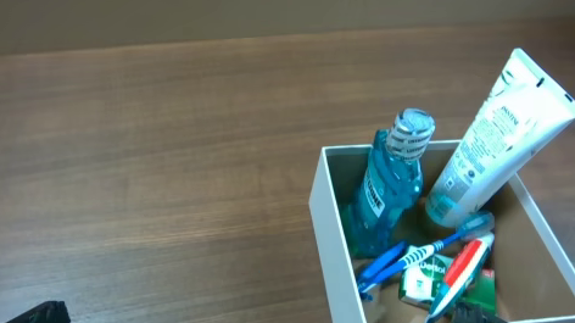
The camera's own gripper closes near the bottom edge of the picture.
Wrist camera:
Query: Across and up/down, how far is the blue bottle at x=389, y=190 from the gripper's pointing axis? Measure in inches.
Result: Right by 4.4 in; down by 3.5 in.
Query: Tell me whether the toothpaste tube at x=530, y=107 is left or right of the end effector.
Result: Right.
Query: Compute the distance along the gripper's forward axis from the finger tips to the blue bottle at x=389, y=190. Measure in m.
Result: About 0.238 m.
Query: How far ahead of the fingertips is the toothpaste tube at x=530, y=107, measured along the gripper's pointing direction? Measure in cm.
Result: About 23.1 cm.
